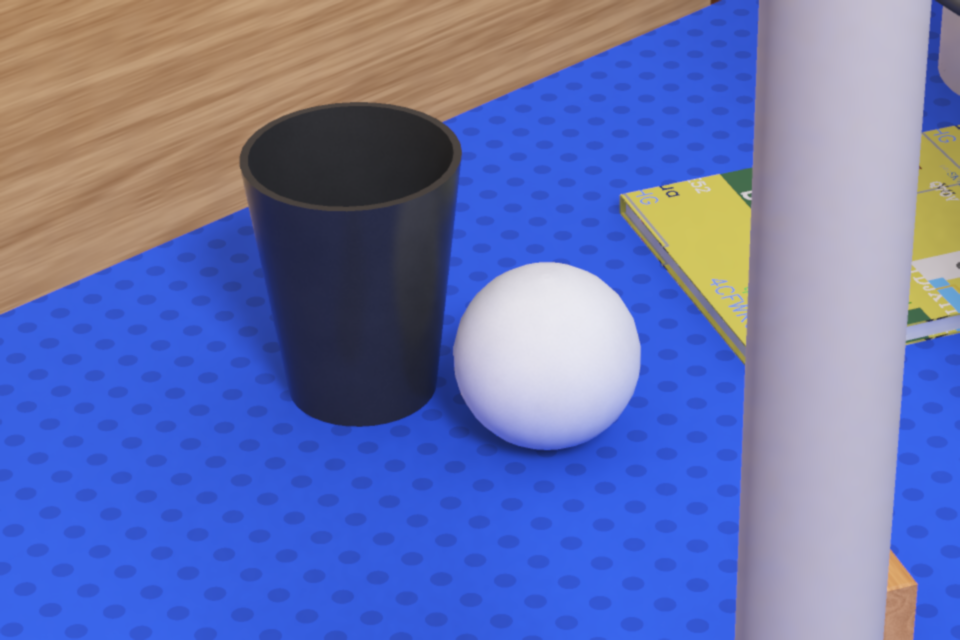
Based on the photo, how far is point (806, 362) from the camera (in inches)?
19.09

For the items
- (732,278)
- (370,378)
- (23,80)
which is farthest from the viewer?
(23,80)

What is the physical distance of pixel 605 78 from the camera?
1227 mm

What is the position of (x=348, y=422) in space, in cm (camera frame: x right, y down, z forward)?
(-4.8, 3.7, 100.1)

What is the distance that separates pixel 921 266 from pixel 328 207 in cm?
25.9

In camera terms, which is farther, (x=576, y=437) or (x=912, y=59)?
(x=576, y=437)

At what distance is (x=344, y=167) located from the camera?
1013 millimetres

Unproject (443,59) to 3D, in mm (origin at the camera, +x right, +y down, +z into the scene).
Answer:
(-21, -149, 1572)

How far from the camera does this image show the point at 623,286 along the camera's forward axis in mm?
1079

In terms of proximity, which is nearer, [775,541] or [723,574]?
[775,541]

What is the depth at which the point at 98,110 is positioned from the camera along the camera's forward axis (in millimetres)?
1416

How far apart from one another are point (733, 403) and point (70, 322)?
0.260m

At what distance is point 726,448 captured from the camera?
985 mm

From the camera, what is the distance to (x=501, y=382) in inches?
37.41

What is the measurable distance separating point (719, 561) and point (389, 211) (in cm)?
16.4

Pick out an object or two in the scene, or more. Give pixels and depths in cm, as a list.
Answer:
- ball (547, 356): 94.4 cm

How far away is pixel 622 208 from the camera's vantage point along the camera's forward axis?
1.124 meters

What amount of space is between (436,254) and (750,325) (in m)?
0.482
